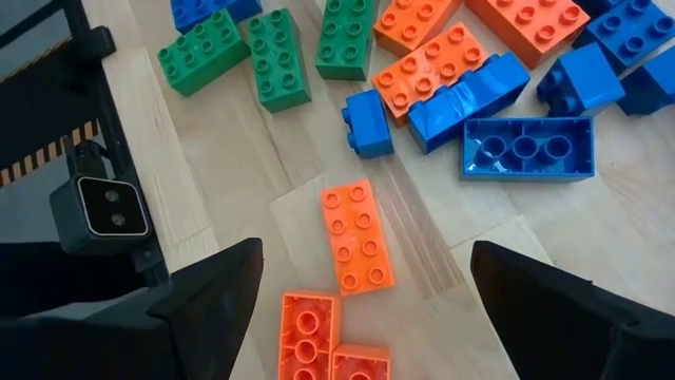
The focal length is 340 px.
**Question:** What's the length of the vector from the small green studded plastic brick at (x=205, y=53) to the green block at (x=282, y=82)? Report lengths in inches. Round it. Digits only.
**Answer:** 3

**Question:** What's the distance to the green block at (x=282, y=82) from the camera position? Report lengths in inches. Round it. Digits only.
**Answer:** 9

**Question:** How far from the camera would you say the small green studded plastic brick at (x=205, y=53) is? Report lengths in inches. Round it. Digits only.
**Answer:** 10

